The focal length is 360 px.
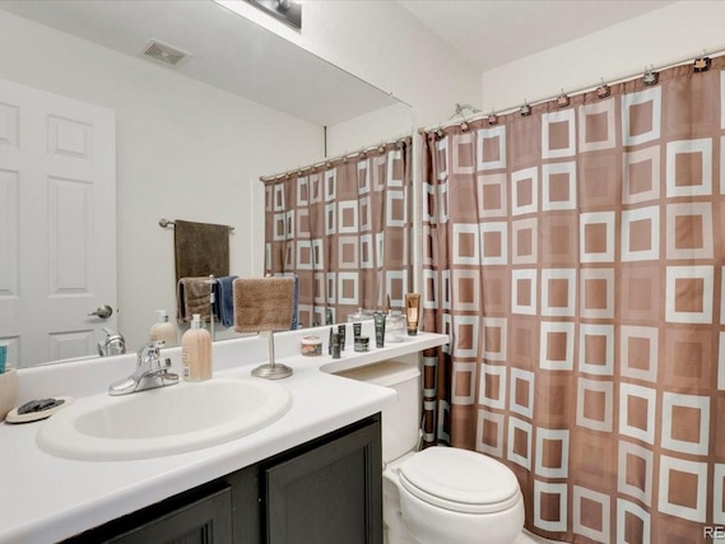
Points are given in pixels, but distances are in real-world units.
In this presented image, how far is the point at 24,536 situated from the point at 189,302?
71cm

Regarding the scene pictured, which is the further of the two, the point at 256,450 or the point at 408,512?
the point at 408,512

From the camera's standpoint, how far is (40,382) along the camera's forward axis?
889 millimetres

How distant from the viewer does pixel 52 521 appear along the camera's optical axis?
48cm

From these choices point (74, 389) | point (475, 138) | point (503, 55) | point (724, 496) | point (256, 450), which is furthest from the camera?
point (503, 55)

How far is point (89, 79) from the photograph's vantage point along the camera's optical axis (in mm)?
967

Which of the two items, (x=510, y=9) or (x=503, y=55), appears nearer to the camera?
(x=510, y=9)

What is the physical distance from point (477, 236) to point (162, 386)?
4.45ft

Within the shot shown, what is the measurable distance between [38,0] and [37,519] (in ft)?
3.57

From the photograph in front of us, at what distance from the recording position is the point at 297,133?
143 centimetres

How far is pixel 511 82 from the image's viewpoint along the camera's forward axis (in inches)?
88.5

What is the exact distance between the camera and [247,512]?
68 cm

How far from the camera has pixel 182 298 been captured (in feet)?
3.68

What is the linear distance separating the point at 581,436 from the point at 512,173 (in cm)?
112

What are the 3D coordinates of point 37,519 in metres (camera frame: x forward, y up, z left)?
(0.48, -0.31, 0.41)

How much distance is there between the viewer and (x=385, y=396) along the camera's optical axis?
0.91 metres

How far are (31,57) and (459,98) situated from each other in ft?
6.34

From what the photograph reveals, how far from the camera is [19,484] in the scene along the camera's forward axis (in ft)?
1.84

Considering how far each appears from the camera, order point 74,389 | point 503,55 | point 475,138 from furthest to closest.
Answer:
point 503,55 > point 475,138 > point 74,389

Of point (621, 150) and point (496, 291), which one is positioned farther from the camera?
point (496, 291)

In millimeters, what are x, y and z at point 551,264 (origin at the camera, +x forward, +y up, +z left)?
(1467, 32, -780)

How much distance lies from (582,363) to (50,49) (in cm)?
192

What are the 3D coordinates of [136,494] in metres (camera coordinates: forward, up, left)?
(0.54, -0.32, 0.32)
